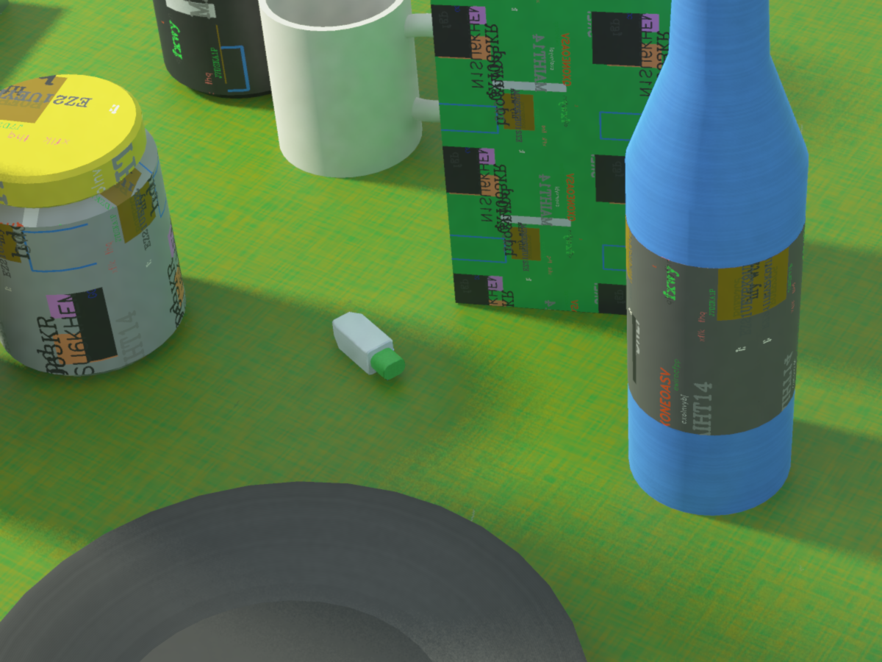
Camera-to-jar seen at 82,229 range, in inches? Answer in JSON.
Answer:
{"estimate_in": 30}
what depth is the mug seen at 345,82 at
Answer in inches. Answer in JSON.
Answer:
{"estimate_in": 35}
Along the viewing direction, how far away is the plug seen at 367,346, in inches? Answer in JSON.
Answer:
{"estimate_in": 32}
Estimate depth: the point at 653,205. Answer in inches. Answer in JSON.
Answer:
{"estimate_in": 26}
